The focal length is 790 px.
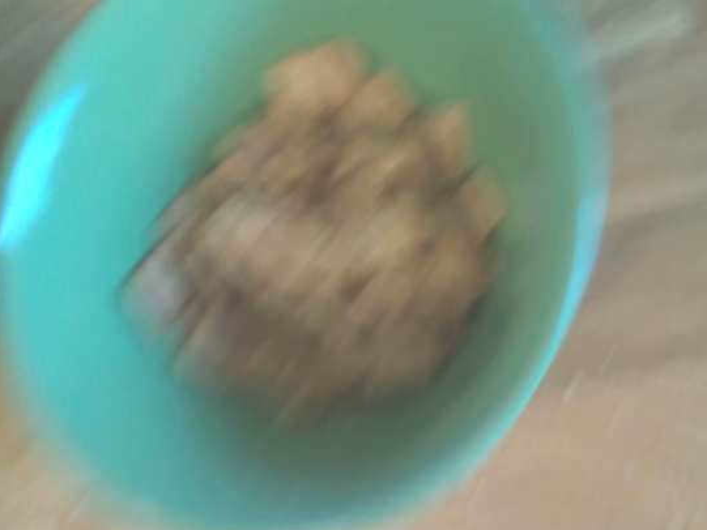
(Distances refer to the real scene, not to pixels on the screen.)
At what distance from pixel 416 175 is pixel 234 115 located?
62 millimetres

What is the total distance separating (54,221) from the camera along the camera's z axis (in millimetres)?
223

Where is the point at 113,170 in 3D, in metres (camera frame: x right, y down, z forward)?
(-0.070, -0.028, 0.234)

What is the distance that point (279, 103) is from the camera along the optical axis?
254 mm

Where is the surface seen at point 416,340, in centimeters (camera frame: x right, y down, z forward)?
(1.9, 2.2, 23.5)

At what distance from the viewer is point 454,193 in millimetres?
242

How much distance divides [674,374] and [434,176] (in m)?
0.093

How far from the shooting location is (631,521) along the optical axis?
0.231 metres

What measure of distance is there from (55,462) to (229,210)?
105 millimetres

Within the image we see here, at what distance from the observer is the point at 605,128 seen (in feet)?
0.835

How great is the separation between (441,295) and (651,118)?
0.298 feet

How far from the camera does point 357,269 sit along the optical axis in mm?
235

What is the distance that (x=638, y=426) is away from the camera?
0.770 feet

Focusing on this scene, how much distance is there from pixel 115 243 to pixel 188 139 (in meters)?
0.040

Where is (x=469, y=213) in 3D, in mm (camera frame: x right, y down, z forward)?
(35, -16, 239)

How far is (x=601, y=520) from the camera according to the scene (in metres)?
0.232

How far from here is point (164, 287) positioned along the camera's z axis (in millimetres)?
247
